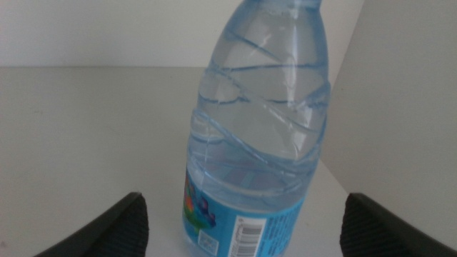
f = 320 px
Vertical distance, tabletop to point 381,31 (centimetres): 7.9
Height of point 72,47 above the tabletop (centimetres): 2.4
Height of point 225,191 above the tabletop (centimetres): 7.0
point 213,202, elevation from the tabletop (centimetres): 6.4
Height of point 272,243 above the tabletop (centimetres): 4.2
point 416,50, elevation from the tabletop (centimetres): 8.1
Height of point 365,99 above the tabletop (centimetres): 0.0
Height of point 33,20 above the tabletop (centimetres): 5.1
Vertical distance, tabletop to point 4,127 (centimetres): 0.0
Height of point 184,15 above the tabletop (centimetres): 6.5
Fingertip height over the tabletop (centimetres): 8.1
